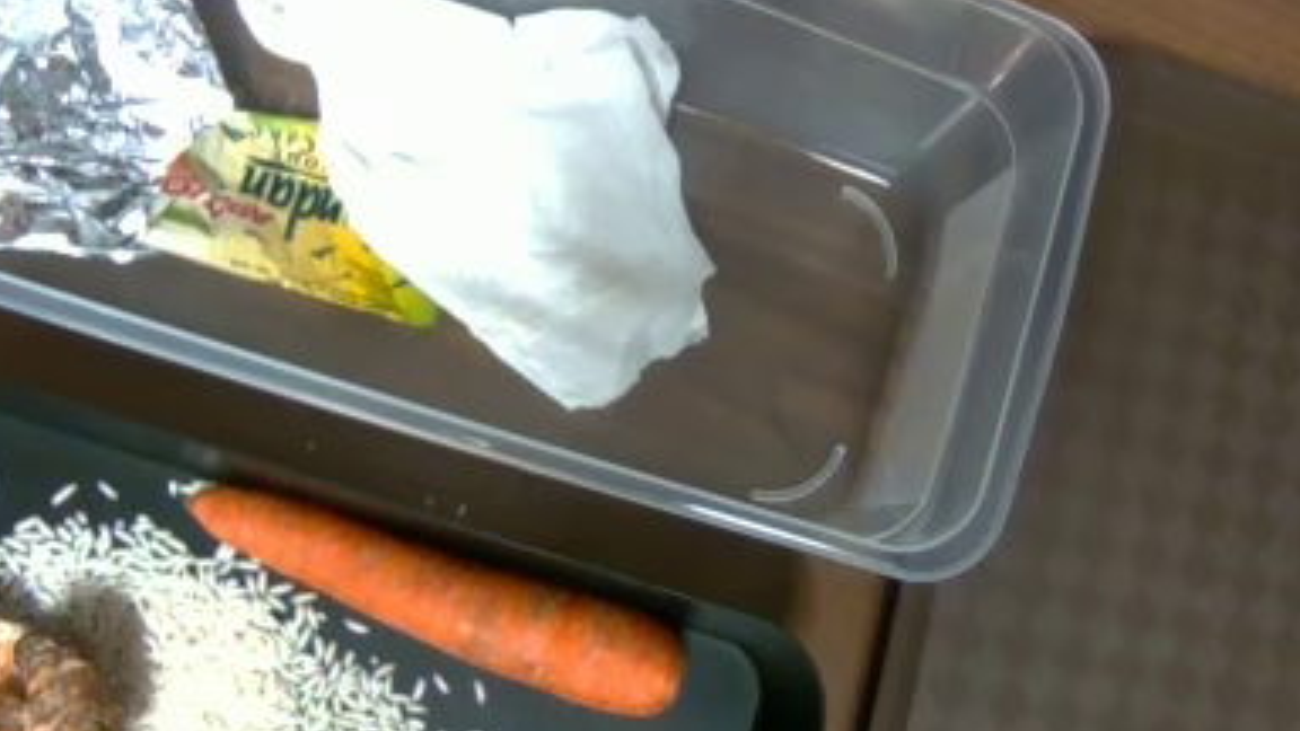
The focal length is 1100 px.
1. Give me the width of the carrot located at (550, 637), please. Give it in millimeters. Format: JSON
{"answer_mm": 22}
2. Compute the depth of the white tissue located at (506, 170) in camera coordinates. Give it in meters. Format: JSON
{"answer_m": 0.290}
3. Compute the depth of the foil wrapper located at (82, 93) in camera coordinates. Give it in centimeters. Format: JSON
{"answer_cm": 28.2}
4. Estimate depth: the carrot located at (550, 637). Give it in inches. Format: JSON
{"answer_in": 11.2}
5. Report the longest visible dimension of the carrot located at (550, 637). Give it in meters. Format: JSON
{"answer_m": 0.130}
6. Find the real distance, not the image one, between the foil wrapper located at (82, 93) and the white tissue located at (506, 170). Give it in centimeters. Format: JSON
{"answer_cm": 11.0}
